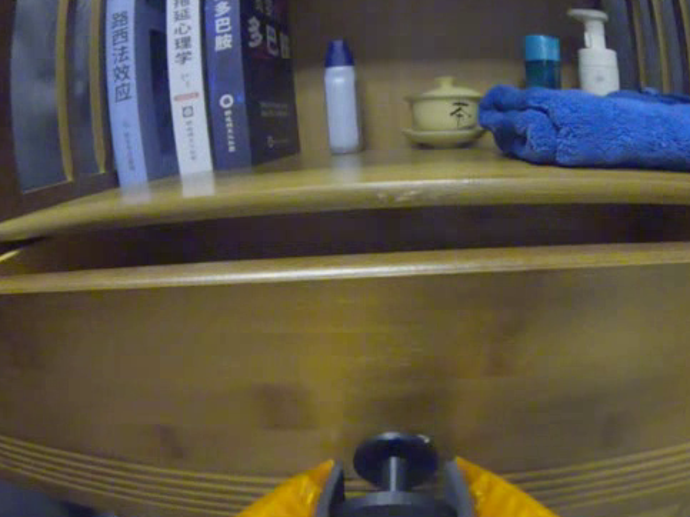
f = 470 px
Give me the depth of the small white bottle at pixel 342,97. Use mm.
around 454mm
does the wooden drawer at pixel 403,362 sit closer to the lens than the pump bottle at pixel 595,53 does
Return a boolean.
true
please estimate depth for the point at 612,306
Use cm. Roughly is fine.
around 13cm
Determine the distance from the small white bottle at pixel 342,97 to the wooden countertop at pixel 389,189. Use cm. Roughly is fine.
around 28cm
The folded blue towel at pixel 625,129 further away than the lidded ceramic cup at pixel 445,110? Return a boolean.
false
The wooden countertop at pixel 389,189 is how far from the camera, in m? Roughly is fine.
around 0.22m
